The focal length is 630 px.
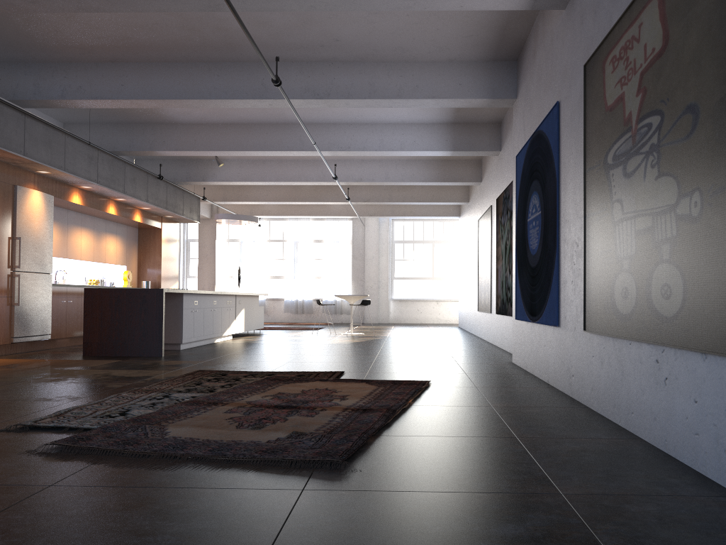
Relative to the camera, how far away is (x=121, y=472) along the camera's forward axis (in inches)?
116

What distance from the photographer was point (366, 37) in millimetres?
7528

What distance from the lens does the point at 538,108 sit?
6844mm

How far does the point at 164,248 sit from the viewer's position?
1461 cm

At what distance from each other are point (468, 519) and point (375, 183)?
12328 millimetres

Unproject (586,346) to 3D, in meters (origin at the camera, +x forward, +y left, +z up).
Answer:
(4.94, -1.55, -0.47)

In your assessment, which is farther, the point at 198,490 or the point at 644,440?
the point at 644,440

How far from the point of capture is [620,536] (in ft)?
7.18

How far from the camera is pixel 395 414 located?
4.42 metres

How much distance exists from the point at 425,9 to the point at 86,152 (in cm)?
682

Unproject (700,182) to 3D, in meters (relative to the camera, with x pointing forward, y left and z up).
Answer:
(3.00, -1.49, 0.49)

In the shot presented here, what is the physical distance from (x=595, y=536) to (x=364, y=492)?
0.95m

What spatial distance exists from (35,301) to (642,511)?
9481 mm

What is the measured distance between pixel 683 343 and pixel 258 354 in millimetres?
7098

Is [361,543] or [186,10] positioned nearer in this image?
[361,543]

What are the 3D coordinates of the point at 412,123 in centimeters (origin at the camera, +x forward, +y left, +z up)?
(1116, -41, 288)

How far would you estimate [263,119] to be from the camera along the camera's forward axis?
1100cm

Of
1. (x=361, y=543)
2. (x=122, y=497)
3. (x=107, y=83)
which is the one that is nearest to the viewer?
(x=361, y=543)

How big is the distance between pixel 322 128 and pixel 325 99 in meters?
2.93

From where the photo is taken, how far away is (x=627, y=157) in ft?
13.1

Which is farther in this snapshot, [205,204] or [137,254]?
[205,204]

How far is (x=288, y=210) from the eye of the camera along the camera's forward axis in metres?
19.9

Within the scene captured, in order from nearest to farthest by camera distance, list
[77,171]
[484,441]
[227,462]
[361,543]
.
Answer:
1. [361,543]
2. [227,462]
3. [484,441]
4. [77,171]
